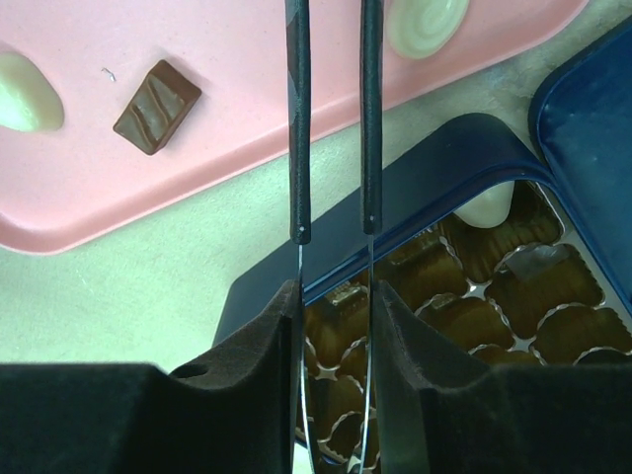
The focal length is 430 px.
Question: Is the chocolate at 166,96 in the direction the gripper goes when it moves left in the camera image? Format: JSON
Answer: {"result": "yes"}

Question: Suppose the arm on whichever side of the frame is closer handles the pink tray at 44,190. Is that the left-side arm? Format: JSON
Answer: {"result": "yes"}

